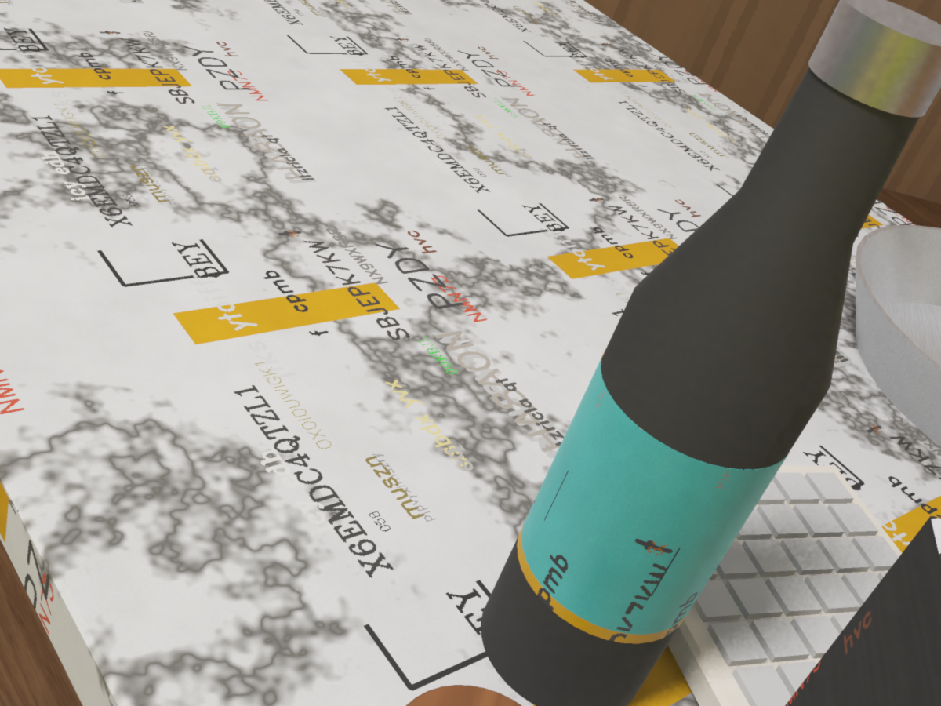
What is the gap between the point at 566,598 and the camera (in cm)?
33.0

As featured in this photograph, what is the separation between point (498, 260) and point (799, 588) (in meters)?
0.245

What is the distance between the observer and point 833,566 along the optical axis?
17.17 inches

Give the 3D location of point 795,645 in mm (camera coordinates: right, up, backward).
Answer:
(117, -105, -390)

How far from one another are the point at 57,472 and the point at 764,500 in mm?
279

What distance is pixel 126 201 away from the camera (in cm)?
51.9

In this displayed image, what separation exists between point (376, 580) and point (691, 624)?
0.373 feet

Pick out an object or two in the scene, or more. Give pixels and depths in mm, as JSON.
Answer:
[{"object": "bottle", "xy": [708, 380], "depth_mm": 278}]

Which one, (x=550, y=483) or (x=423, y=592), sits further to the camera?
(x=423, y=592)

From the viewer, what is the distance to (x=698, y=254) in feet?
0.927

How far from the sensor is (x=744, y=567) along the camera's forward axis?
0.415m

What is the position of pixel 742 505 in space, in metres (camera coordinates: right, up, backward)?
(0.077, -0.043, -0.306)

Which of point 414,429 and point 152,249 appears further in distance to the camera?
point 152,249

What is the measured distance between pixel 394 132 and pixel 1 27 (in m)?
0.234

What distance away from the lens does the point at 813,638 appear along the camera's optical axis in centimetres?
39.5

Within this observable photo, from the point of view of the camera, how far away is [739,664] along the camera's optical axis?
1.236 feet

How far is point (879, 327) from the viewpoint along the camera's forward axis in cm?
57.7

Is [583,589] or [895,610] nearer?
[895,610]
